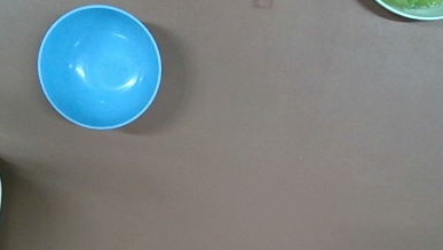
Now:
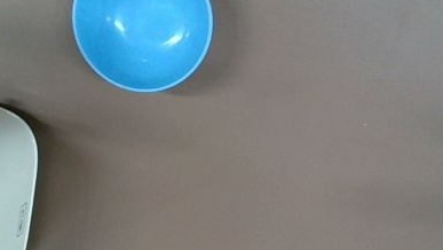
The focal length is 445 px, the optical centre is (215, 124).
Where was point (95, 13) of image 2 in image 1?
[58, 61]
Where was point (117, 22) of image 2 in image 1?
[78, 69]
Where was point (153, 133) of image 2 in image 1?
[111, 169]
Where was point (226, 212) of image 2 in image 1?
[179, 243]
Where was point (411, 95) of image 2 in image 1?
[338, 130]
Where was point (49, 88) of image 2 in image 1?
[15, 130]
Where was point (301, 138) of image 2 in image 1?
[245, 170]
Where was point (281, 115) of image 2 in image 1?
[226, 150]
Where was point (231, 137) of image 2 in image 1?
[182, 171]
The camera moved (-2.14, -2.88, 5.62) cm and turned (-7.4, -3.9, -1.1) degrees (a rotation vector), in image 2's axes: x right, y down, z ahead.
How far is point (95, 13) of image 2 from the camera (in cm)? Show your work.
In image 1: (58, 61)
Lens distortion: small
Without the rotation = (58, 61) rotated by (7.4, 3.9, 1.1) degrees = (89, 0)
Parallax in y = 0 - 13 = -13 px
Pixels from centre = 0 - 124 = -124 px
Depth = (focal length * move down - pixels from centre * move ahead) / parallax = (445 * (-2.88) - (-124) * 5.62) / (-13) = (-1281.6 - (-696.88)) / (-13) = -584.72 / (-13) = 45.0 cm
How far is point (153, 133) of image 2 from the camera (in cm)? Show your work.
In image 1: (111, 169)
Lens distortion: small
Without the rotation = (111, 169) rotated by (7.4, 3.9, 1.1) degrees = (143, 109)
Parallax in y = 109 - 133 = -24 px
Pixels from centre = 109 - 124 = -15 px
Depth = (focal length * move down - pixels from centre * move ahead) / parallax = (445 * (-2.88) - (-15) * 5.62) / (-24) = (-1281.6 - (-84.3)) / (-24) = -1197.3 / (-24) = 49.9 cm
